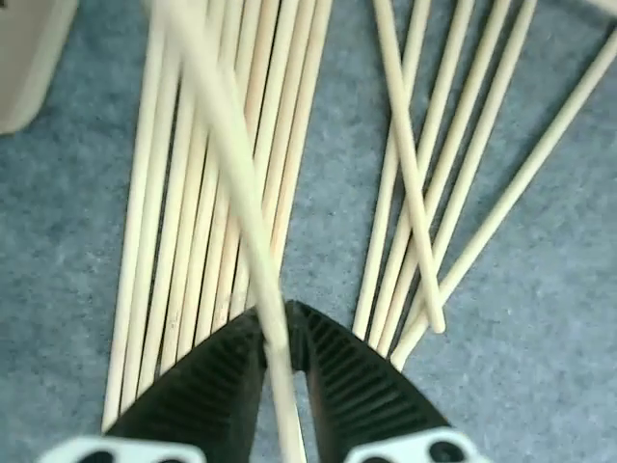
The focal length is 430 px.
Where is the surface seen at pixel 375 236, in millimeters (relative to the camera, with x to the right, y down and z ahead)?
(23, 2, 172)

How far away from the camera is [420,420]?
8.5 centimetres

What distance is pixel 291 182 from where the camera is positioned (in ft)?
0.540

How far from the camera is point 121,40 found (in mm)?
152

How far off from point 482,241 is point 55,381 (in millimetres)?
183

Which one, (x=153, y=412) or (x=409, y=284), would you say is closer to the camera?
(x=153, y=412)

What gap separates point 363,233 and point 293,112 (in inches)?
2.14

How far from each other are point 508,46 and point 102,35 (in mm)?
145

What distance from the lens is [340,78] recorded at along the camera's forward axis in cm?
15.9

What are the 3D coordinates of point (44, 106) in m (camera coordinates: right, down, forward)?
(-0.097, -0.044, 0.154)

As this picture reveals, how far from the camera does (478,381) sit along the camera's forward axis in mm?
195

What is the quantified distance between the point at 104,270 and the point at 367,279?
0.339 ft

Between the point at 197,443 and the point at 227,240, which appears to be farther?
the point at 227,240

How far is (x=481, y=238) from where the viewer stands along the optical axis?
0.178 m

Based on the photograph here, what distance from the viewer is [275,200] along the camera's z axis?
0.542 feet

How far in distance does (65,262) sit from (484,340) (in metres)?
0.175

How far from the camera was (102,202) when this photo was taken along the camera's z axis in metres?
0.164

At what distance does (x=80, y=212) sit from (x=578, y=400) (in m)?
0.230

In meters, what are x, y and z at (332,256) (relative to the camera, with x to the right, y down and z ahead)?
(0.006, 0.010, 0.175)

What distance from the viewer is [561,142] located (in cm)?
17.4

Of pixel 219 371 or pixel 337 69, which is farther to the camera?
pixel 337 69
